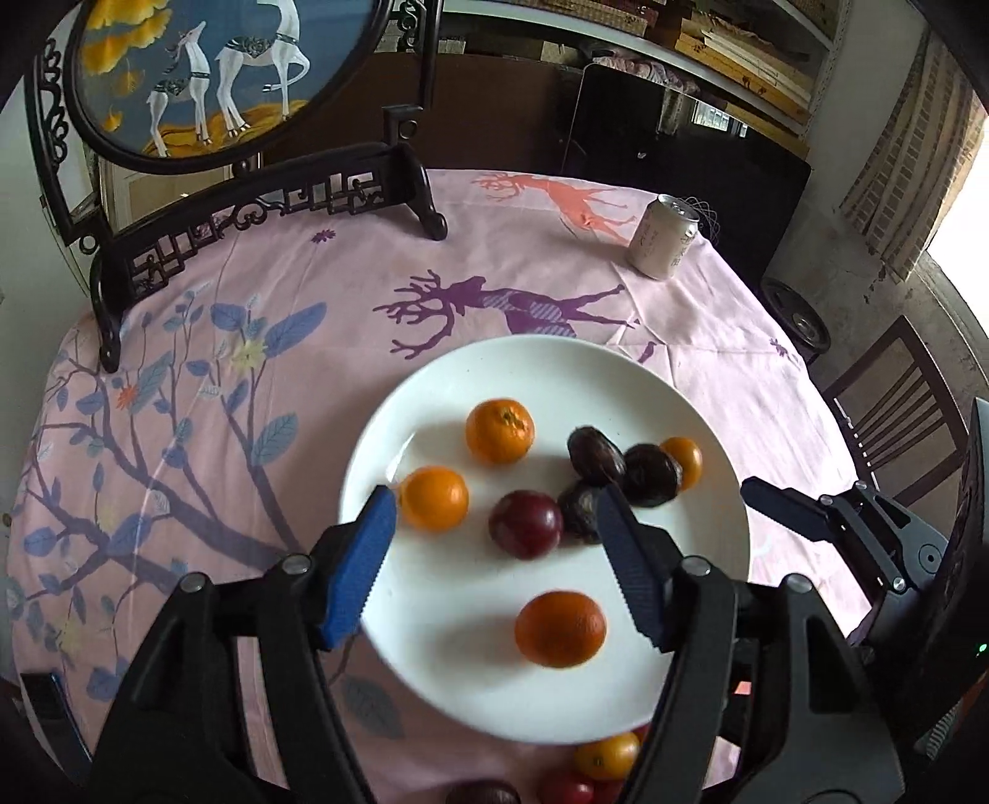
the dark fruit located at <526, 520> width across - 4 cm
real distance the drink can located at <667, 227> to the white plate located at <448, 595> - 39 cm
